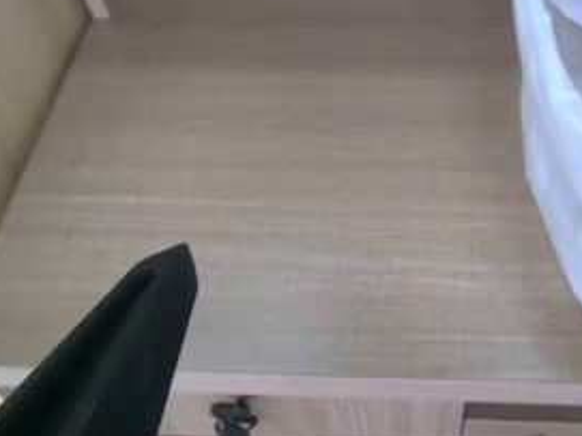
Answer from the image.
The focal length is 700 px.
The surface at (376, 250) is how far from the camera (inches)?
17.5 in
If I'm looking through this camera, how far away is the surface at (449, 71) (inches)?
21.3 in
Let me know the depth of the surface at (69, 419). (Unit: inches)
3.6 in
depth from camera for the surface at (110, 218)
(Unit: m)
0.489 m
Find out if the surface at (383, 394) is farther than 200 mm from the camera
yep
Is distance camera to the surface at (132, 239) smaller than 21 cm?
nope
